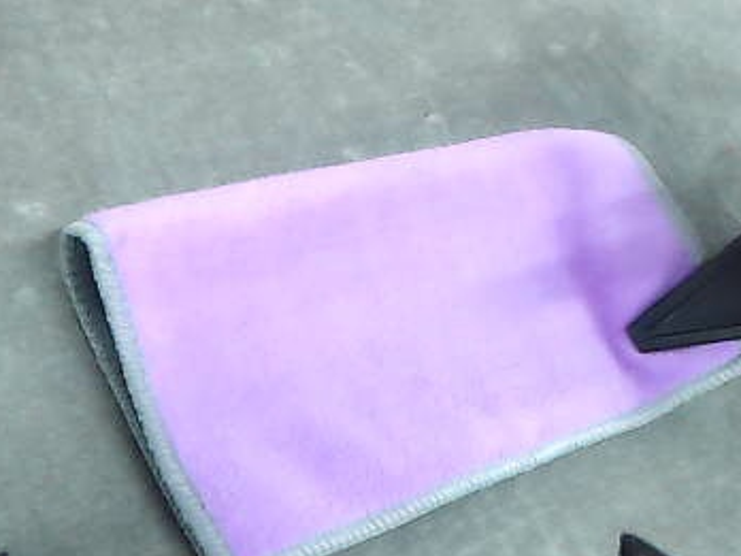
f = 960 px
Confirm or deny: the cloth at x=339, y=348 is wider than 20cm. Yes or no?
no
